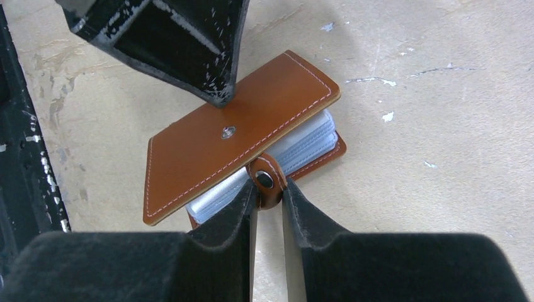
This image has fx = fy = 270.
left/right distance from the fingertips to the leather cover located at [286, 91]
right: 0.9 centimeters
What distance along the pointing axis separates the jaws from the leather cover located at [286, 91]?
A. 5.9 centimeters B. 2.9 centimeters
B. 2.9 centimeters
